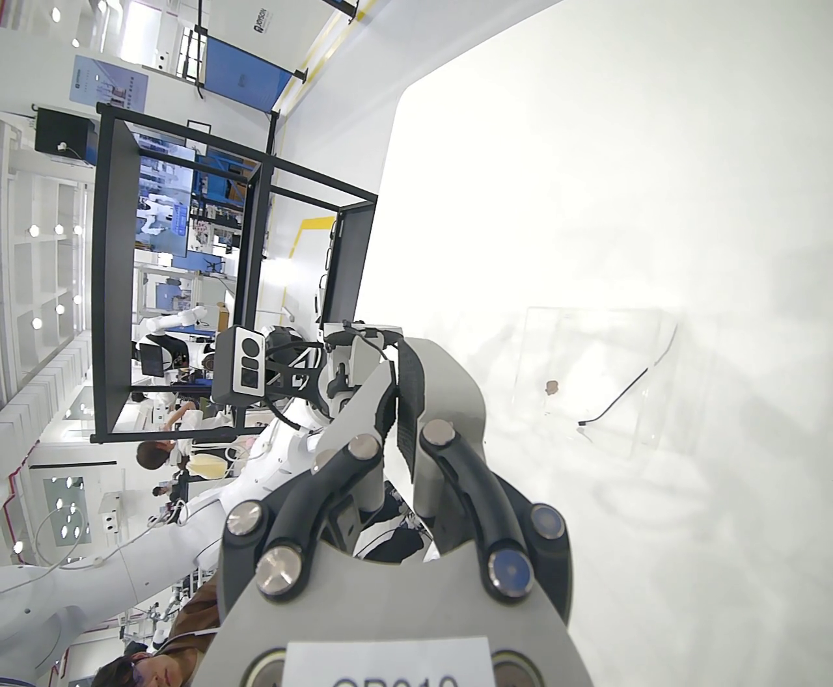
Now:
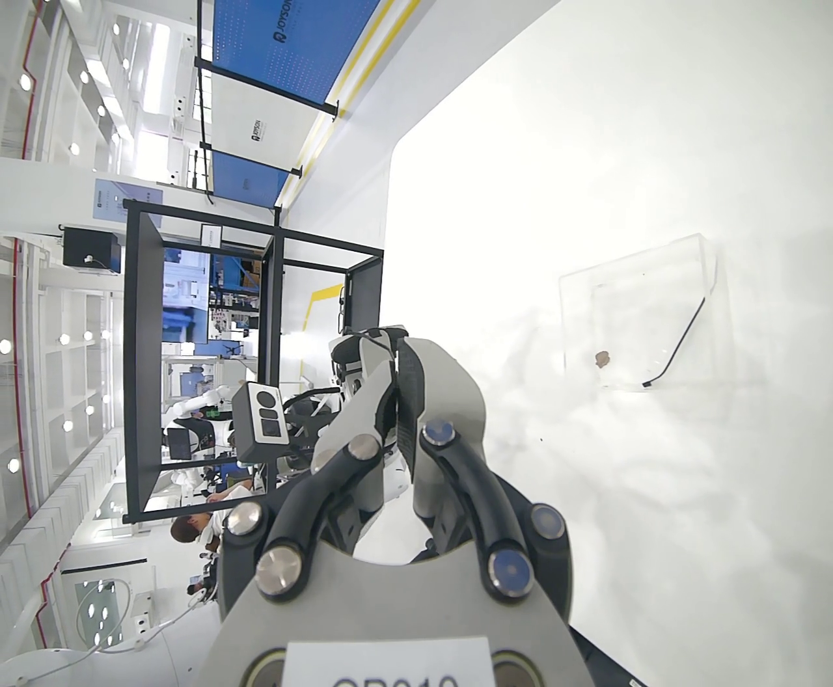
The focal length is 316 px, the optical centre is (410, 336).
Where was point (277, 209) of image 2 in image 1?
[274, 115]
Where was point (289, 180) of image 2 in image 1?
[291, 83]
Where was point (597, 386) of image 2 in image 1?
[541, 410]
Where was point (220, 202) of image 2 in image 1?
[211, 97]
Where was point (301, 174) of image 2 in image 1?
[306, 78]
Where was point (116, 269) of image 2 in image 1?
[91, 161]
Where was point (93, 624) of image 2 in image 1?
[61, 516]
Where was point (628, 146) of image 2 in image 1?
[632, 182]
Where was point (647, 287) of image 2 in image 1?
[607, 335]
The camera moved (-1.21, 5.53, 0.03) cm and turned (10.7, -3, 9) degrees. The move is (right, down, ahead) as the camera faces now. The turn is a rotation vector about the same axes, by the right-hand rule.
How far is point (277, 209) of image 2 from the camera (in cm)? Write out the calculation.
Same point in image 1: (274, 115)
Lens distortion: too large to triangulate
Depth ≈ 475.6 cm
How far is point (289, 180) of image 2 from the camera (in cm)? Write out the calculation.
Same point in image 1: (291, 83)
Lens distortion: too large to triangulate
Depth ≈ 433.4 cm
